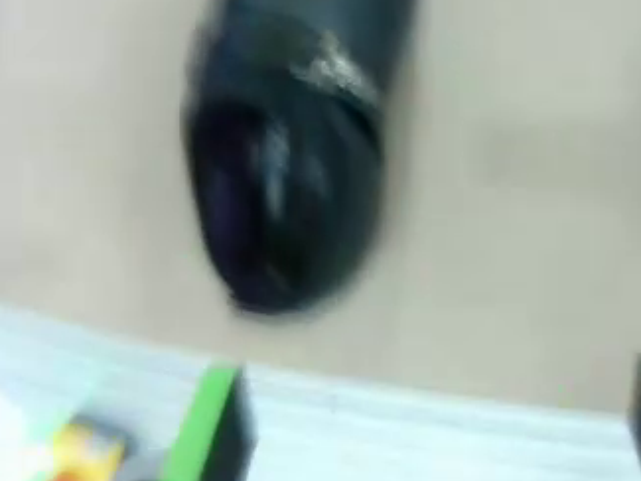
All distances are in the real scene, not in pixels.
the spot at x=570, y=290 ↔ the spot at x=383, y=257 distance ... 104 mm
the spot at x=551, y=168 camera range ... 347 mm
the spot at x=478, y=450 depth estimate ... 585 mm
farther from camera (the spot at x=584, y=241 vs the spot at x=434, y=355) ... the spot at x=434, y=355
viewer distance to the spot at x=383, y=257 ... 398 mm
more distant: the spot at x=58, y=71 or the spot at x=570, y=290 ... the spot at x=58, y=71
